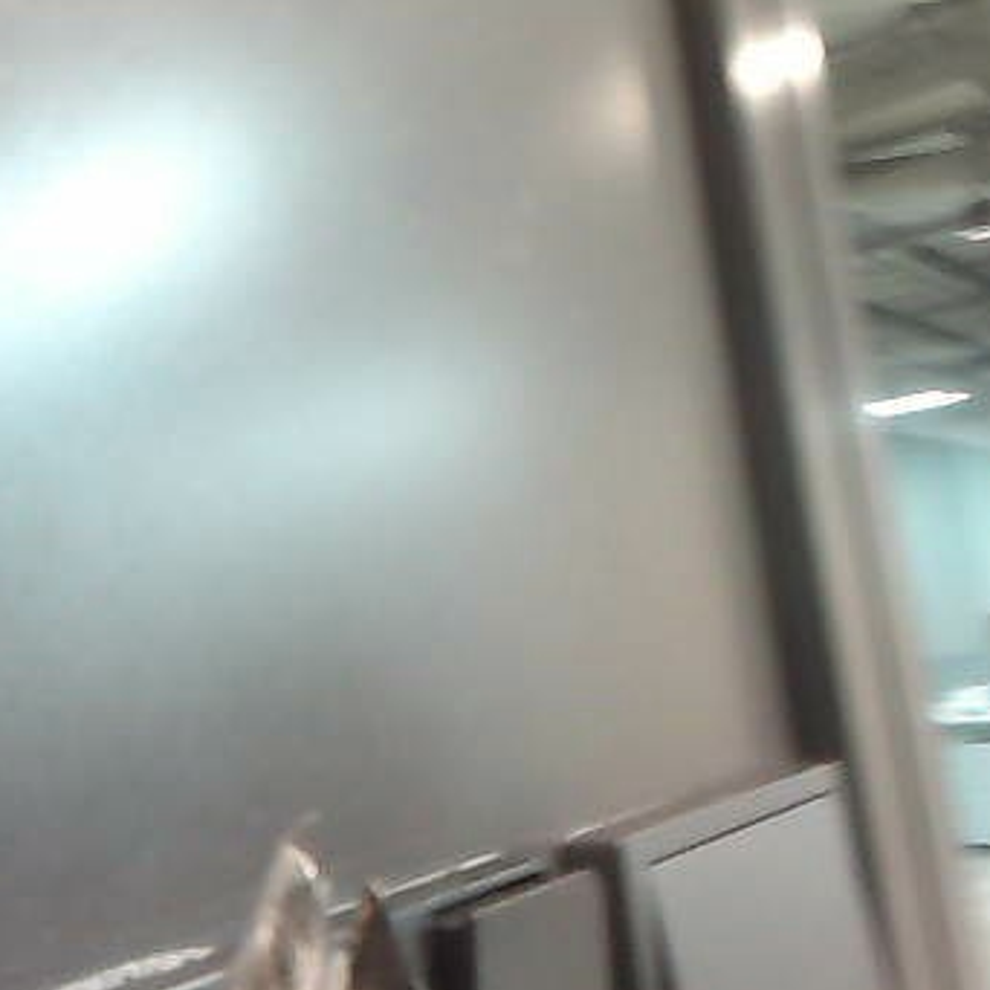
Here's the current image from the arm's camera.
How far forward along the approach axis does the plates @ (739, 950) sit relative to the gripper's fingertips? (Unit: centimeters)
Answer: 7.2 cm
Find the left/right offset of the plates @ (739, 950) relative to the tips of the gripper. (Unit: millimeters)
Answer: 52 mm right
